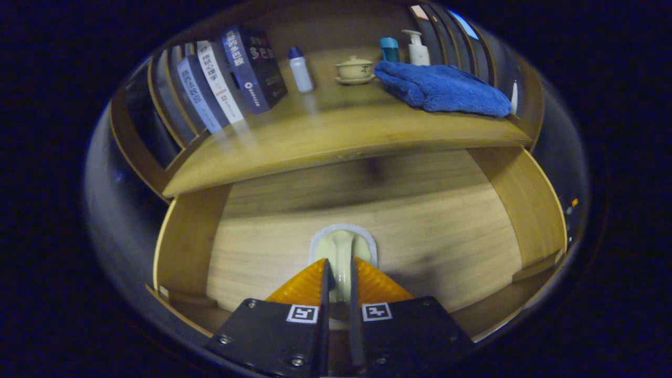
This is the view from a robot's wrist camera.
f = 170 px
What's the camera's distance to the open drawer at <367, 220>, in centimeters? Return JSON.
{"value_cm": 22.9}
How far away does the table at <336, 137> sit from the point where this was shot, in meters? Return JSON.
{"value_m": 0.148}
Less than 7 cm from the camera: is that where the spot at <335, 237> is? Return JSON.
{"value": false}
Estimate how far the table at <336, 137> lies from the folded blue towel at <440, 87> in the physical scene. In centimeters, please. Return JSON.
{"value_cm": 13.6}
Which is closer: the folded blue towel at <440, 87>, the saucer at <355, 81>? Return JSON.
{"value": "folded blue towel"}
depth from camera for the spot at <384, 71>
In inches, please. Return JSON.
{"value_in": 7.6}
